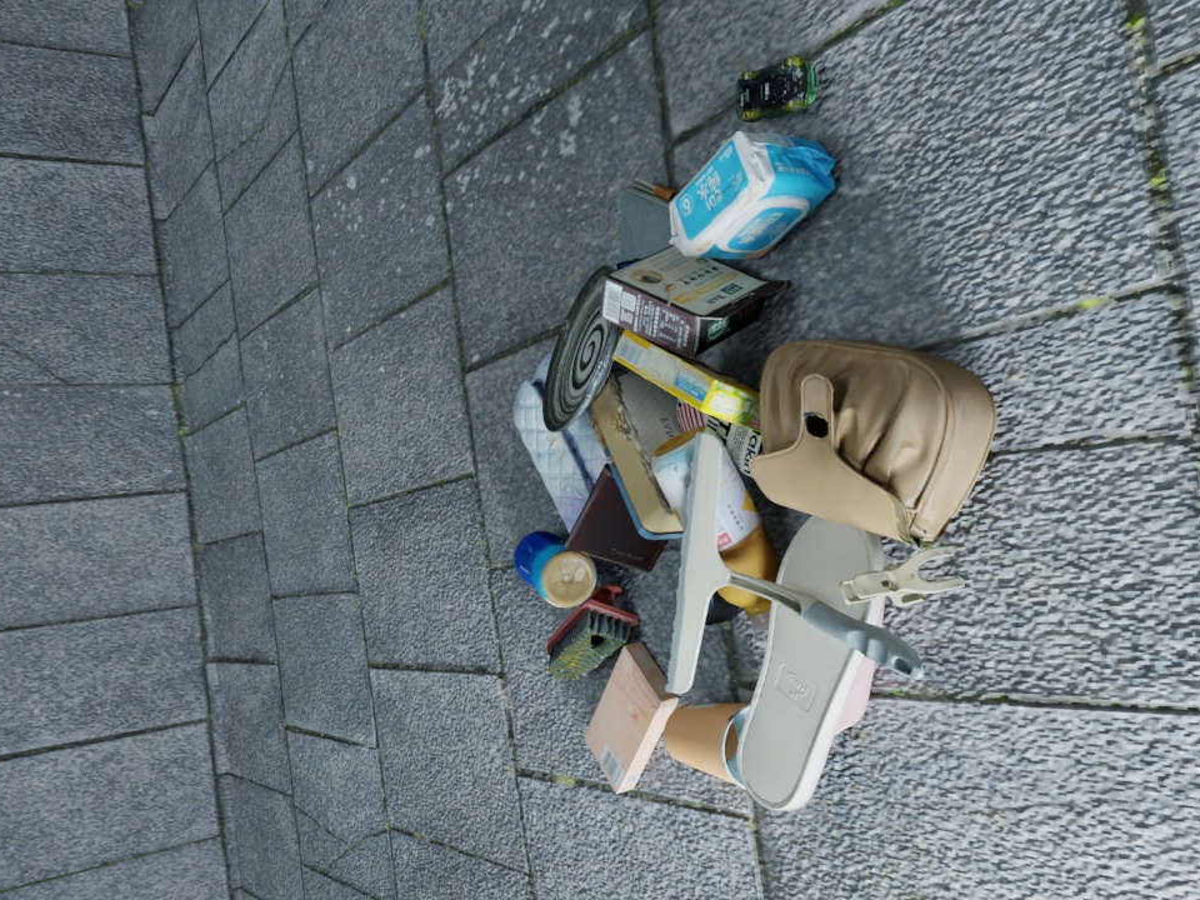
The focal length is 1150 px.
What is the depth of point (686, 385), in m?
0.99
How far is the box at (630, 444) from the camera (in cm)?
111.8
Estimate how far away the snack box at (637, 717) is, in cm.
125.5
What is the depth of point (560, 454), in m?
1.22
